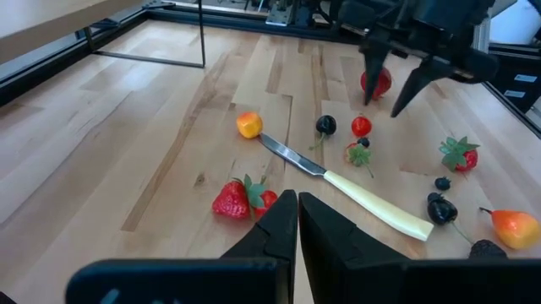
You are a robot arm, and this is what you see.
Q: What is the distance between the camera and the point at (57, 256) (m)?
A: 0.205
Q: Is the point at (440, 245) nearer the camera than the point at (423, 154) is? Answer yes or no.
A: yes
Q: Need the closer of the point at (400, 146) and the point at (197, 57) to the camera.
A: point at (400, 146)
Q: Is the point at (413, 122) further back in the scene than the point at (284, 71)? Answer yes or no.
A: no
Q: Say how far the point at (440, 245) is from the point at (400, 146). Measure in m.
A: 0.142
